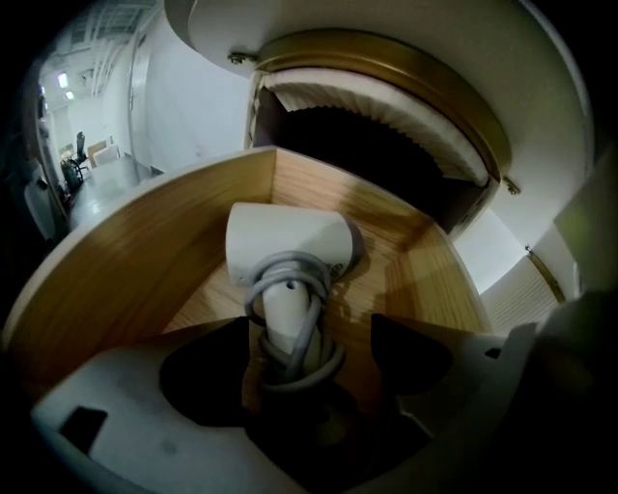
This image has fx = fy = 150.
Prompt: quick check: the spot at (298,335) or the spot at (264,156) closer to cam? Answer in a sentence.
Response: The spot at (298,335) is the nearer one.

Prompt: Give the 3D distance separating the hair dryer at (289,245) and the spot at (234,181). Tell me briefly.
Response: Roughly 7.8 centimetres.

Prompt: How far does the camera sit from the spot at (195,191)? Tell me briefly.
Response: Close to 7.8 centimetres.

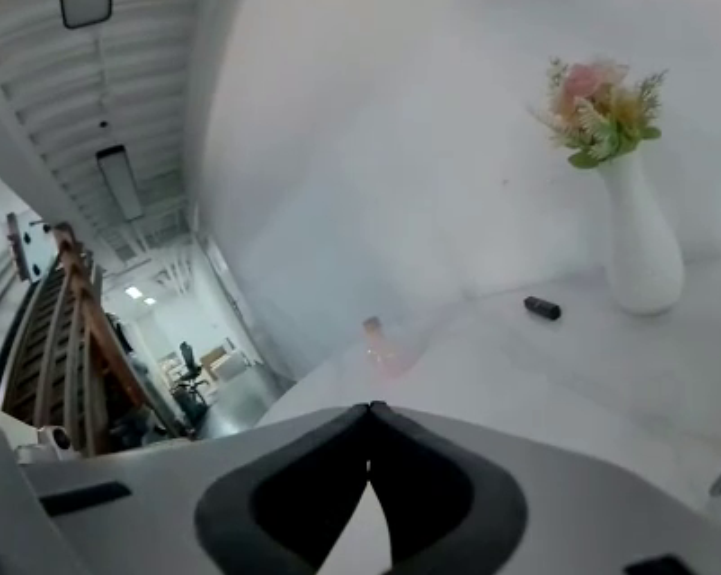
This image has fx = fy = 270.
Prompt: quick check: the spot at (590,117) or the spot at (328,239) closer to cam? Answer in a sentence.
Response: The spot at (590,117) is the nearer one.

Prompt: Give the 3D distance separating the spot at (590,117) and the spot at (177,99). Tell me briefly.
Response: Roughly 238.7 centimetres.

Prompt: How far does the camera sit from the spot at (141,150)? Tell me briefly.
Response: Close to 178.6 centimetres.

